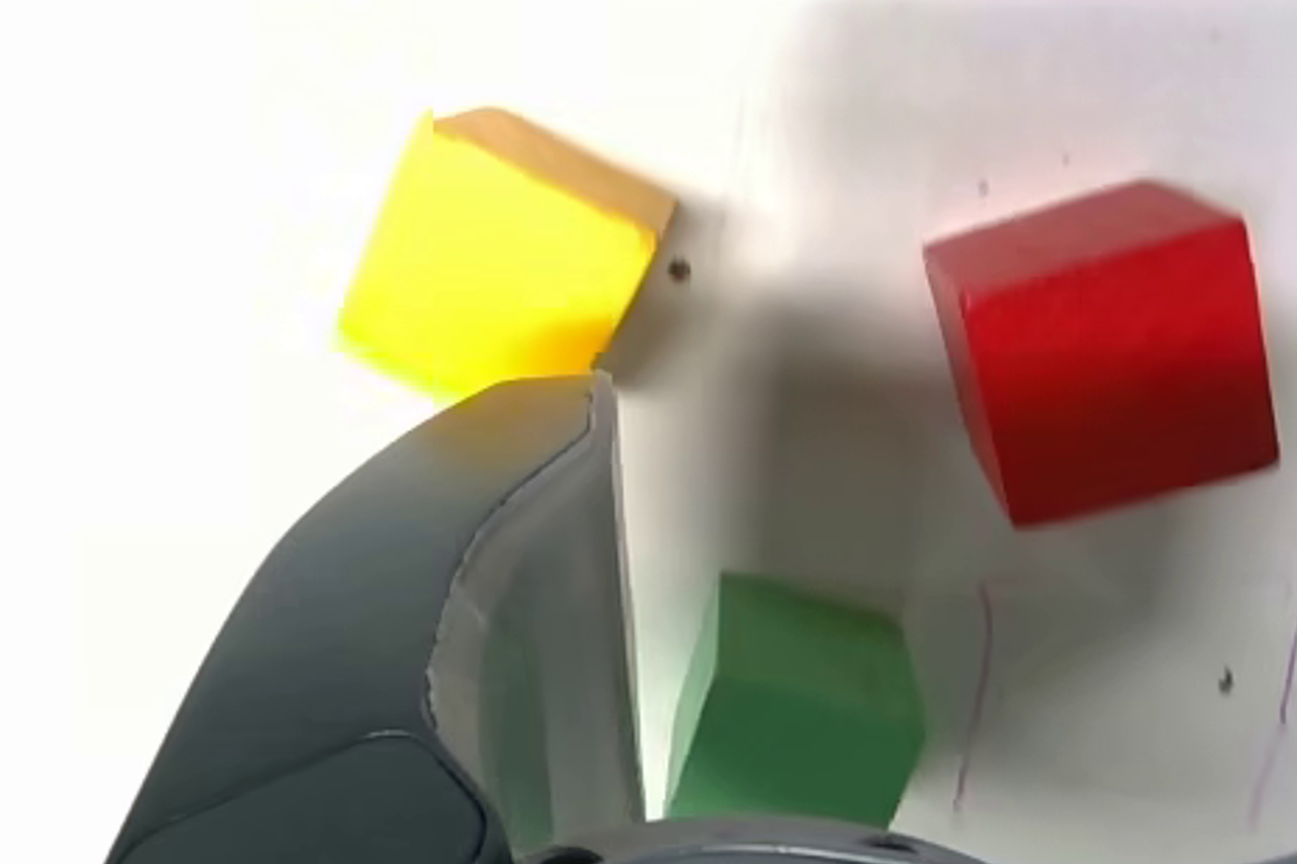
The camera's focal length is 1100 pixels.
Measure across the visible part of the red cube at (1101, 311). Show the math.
Physical size: about 5.2 cm
Edges: (1073, 199), (1148, 497)
Size in pixels = sqrt((1148 - 1073)^2 + (497 - 199)^2) = 307 px
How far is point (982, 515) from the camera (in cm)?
21.5
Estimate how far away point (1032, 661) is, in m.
0.226
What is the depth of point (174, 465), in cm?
23.4
